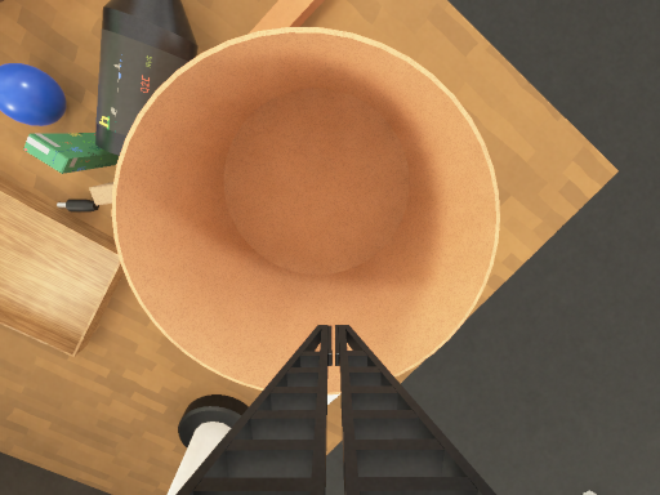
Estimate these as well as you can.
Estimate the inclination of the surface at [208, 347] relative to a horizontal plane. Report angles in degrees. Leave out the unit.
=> 90
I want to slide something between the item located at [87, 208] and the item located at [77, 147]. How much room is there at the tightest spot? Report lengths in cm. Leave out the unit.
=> 4.3
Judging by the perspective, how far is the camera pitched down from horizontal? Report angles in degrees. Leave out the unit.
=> 69
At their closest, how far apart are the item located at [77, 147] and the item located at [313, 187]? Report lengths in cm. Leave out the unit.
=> 8.4
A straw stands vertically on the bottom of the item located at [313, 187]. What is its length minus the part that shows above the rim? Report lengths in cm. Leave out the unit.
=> 15.0
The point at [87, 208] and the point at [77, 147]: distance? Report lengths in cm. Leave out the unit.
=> 7.0
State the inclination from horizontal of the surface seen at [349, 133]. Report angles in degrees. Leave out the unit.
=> 0
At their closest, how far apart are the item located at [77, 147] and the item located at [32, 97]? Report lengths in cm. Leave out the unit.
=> 1.9
